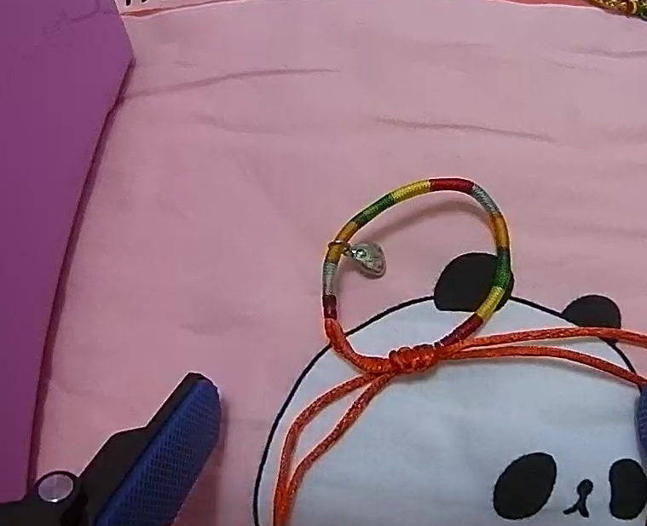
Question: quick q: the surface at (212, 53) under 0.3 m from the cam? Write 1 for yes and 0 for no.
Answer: 1

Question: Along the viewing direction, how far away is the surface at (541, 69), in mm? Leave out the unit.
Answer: 158

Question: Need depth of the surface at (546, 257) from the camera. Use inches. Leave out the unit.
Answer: 5.0

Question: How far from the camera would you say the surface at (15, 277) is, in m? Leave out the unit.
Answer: 0.137

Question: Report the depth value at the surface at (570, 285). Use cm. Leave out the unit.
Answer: 12.2

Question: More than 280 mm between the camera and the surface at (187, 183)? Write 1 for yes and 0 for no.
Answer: 0

